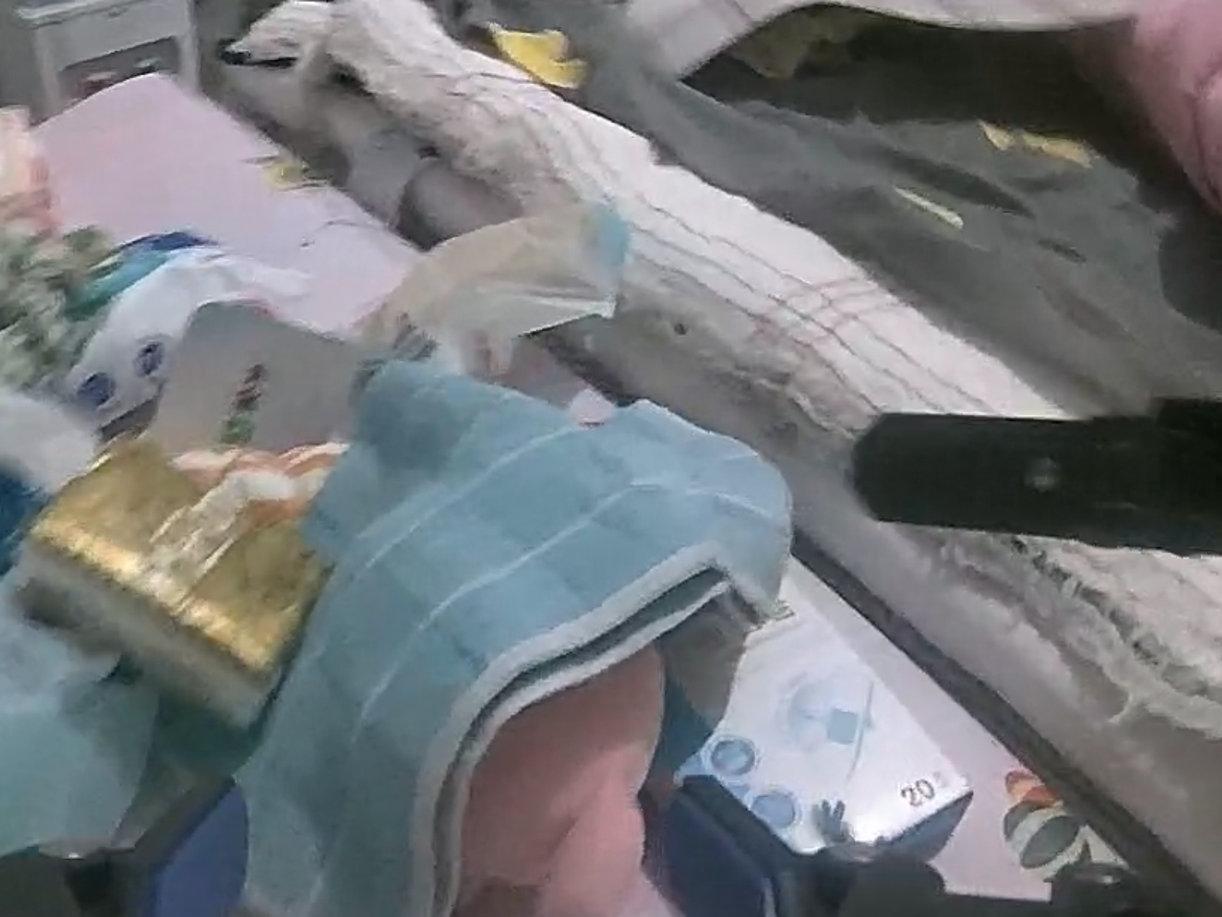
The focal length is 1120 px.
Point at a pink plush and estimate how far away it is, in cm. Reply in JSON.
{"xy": [550, 811], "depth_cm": 21.9}
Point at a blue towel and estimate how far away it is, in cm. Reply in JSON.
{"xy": [508, 547], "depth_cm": 23.9}
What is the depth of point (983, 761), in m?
0.299
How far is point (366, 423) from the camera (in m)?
0.324
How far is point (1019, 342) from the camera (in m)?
0.370
